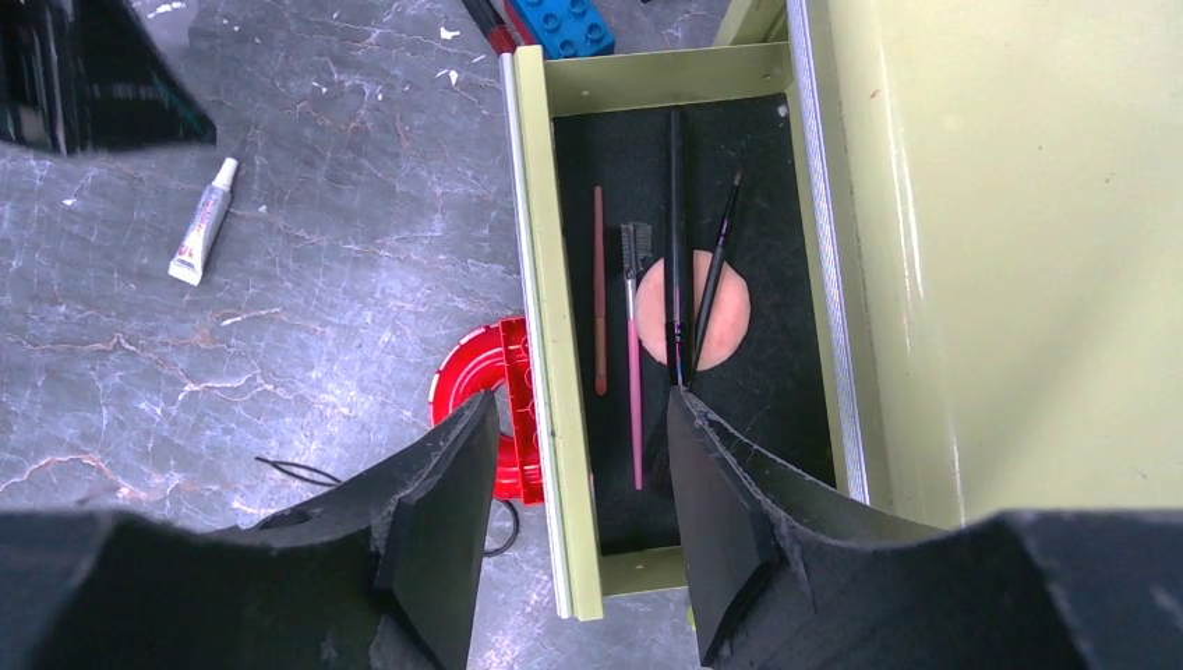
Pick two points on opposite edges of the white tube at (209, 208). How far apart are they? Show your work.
True size ~ 7.3 cm
Edge pixels: (181, 281), (229, 157)
Size in the image = sqrt((229 - 181)**2 + (281 - 157)**2) = 133 px
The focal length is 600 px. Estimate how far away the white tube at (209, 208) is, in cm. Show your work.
Distance from the camera = focal length * true size / size in the image = 600 * 7.3 / 133 = 32.9 cm
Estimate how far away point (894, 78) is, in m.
0.156
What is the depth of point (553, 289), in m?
0.251
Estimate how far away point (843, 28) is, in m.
0.164
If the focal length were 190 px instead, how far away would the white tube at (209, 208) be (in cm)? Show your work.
Distance from the camera = focal length * true size / size in the image = 190 * 7.3 / 133 = 10.4 cm
